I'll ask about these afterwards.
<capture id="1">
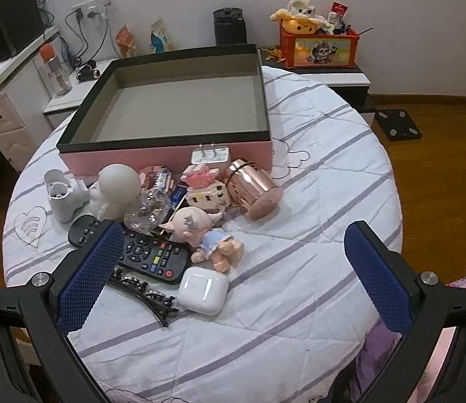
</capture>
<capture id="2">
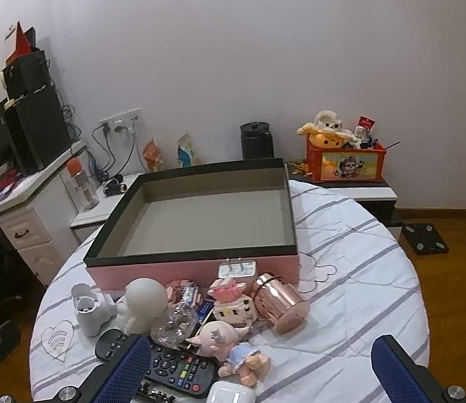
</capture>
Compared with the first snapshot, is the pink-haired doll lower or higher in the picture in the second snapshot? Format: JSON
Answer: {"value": "lower"}
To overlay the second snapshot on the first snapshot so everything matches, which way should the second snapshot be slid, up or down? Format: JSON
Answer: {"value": "up"}
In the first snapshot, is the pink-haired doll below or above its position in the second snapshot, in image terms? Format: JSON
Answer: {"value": "above"}
